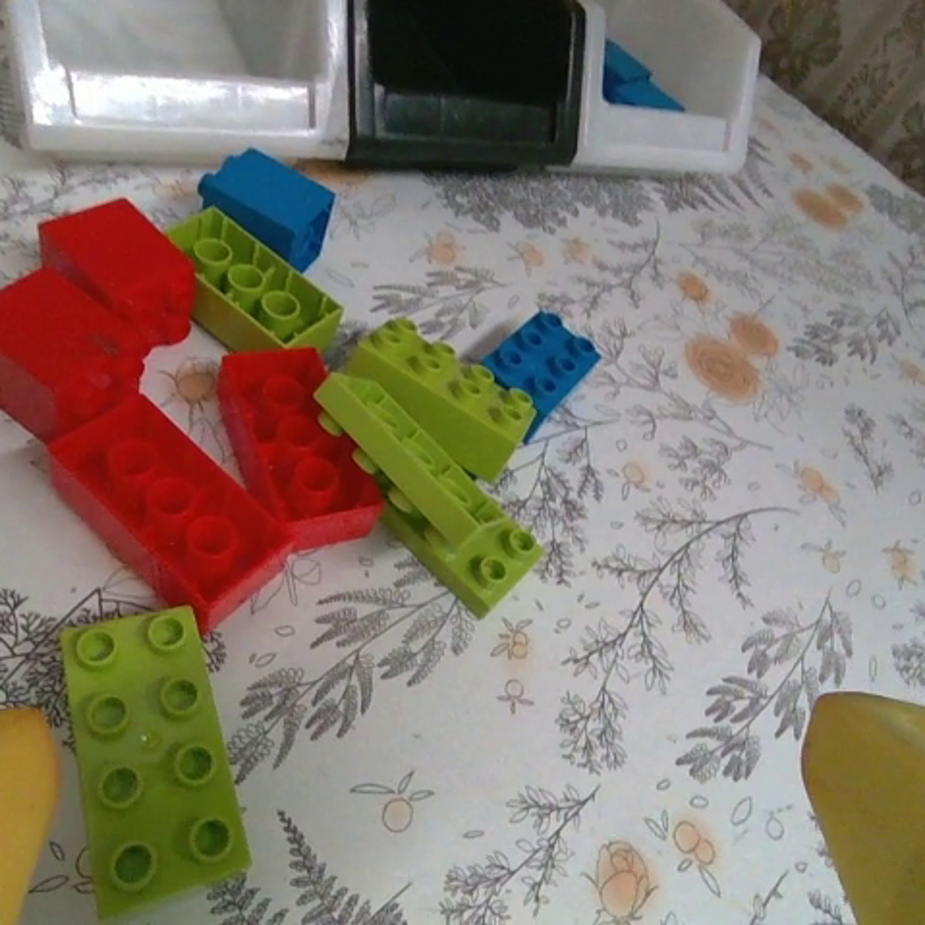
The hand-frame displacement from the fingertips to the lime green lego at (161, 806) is 6 centimetres left, 7 centimetres down and 4 centimetres forward.
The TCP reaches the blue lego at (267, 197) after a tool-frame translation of 6 centimetres left, 4 centimetres up and 22 centimetres forward.
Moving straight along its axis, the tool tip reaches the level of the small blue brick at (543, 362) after 21 centimetres.
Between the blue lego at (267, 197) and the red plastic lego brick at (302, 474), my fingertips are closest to the red plastic lego brick.
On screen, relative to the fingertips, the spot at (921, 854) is lower.
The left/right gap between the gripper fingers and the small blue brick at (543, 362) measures 5 centimetres right.
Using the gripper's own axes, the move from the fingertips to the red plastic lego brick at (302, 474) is 4 centimetres left, 3 centimetres down and 13 centimetres forward.
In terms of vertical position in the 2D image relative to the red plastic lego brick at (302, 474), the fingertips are further down.
